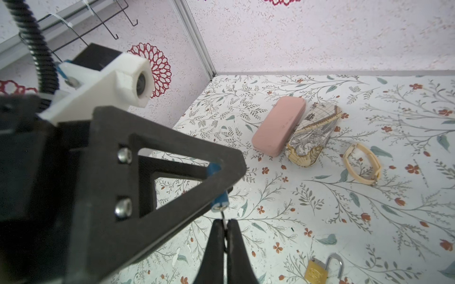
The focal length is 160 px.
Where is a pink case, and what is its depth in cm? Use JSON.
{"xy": [270, 137], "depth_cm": 36.2}
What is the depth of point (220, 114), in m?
0.534
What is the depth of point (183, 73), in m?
0.679
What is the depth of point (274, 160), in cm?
36.0
